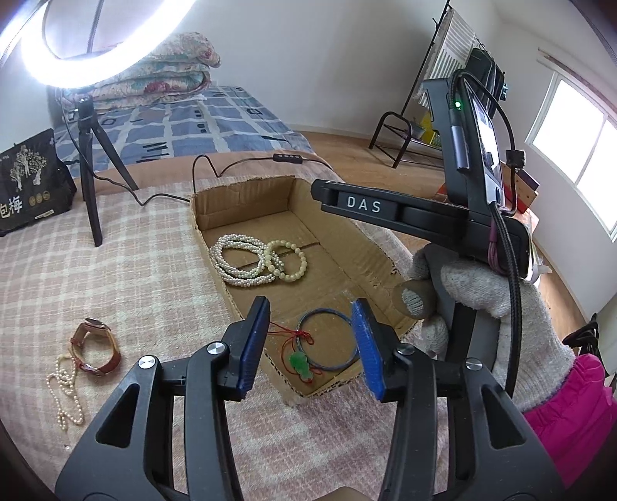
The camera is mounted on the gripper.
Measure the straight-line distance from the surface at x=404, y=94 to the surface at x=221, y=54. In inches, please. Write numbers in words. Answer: sixty-three inches
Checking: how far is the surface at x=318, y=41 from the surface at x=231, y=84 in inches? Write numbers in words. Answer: twenty-six inches
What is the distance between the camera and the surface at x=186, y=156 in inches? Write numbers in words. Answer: seventeen inches
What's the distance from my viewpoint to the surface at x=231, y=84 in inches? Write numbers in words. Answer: forty-seven inches
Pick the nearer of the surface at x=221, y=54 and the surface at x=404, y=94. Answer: the surface at x=221, y=54
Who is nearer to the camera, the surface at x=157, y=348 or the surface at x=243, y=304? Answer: the surface at x=157, y=348
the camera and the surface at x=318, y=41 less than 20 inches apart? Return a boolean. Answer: false
